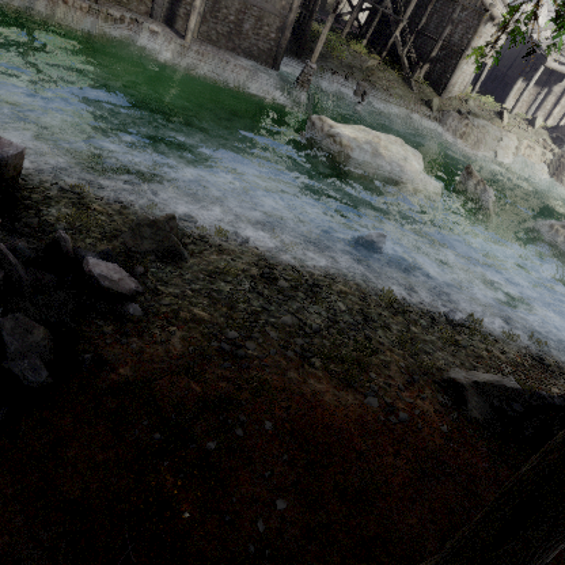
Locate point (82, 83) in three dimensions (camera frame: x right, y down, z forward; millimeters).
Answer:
(-7686, -7644, 16342)

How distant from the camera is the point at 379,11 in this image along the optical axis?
3305 centimetres

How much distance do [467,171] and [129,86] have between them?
16209mm

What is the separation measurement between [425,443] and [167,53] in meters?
22.5

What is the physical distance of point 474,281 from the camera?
14089 mm

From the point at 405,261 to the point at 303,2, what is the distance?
2737cm

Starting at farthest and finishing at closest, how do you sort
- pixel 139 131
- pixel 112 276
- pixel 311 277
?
pixel 139 131
pixel 311 277
pixel 112 276

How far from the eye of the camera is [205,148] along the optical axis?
15520 mm

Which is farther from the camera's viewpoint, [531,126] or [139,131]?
[531,126]

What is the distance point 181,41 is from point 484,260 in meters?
18.0

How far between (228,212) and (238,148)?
620 cm

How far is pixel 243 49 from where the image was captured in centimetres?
2443

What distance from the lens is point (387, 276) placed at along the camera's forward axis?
37.8 ft

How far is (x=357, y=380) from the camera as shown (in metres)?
6.33

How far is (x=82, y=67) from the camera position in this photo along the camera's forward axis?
58.1ft

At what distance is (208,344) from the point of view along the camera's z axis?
20.1 feet

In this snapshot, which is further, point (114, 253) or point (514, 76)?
point (514, 76)

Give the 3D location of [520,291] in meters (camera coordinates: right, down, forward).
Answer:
(8.67, 0.31, 15.62)

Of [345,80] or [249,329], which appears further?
[345,80]

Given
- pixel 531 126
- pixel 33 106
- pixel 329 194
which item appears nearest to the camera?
pixel 33 106

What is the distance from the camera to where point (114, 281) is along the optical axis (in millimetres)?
6223

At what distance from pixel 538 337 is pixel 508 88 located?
3464cm

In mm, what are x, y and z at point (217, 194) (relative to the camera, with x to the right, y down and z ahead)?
(-1860, -2544, 12470)
